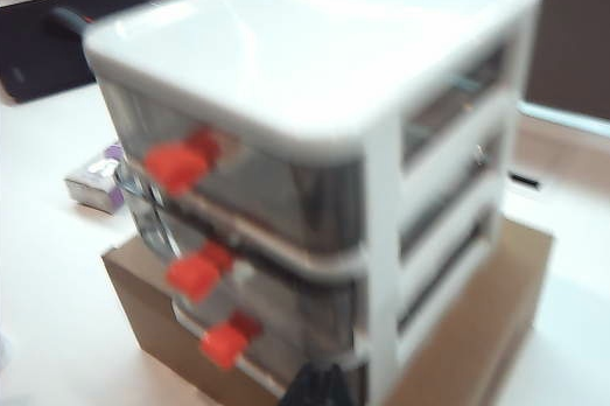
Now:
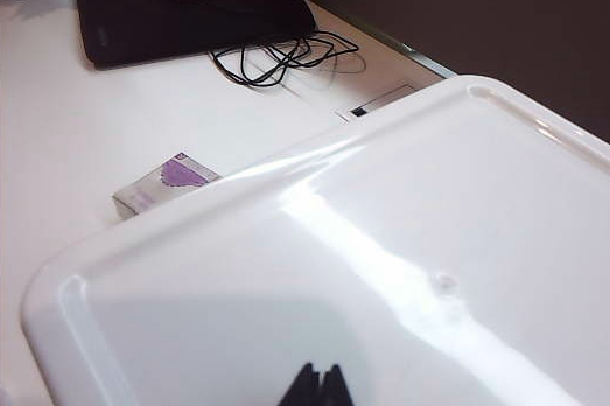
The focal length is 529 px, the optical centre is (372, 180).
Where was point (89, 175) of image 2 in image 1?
[34, 178]
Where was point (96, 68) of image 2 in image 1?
[17, 102]
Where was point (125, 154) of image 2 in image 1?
[64, 158]
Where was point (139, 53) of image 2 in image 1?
[55, 82]
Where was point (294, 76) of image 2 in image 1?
hidden
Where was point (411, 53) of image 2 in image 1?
hidden
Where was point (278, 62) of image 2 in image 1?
hidden
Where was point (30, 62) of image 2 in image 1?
out of view
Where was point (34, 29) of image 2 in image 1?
out of view
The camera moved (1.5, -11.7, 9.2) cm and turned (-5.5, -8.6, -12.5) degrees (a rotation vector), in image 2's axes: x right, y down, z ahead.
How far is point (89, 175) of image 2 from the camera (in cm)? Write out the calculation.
Match in image 1: (34, 178)
Lens distortion: small
Without the rotation = (34, 178) rotated by (5.5, 8.6, 12.5) degrees = (146, 69)
Parallax in y = 69 − 175 = -106 px
Pixels from centre = 69 − 180 = -111 px
Depth = (focal length × move down − pixels from centre × move ahead) ÷ parallax = (529 × (-11.7) − (-111) × 9.2) ÷ (-106) = (-6189.3 − (-1021.2)) ÷ (-106) = -5168.1 ÷ (-106) = 48.8 cm
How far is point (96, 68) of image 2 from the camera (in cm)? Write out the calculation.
Match in image 1: (17, 102)
Lens distortion: small
Without the rotation = (17, 102) rotated by (5.5, 8.6, 12.5) degrees = (143, -5)
Parallax in y = -5 − 68 = -73 px
Pixels from centre = -5 − 180 = -185 px
Depth = (focal length × move down − pixels from centre × move ahead) ÷ parallax = (529 × (-11.7) − (-185) × 9.2) ÷ (-73) = (-6189.3 − (-1702)) ÷ (-73) = -4487.3 ÷ (-73) = 61.5 cm
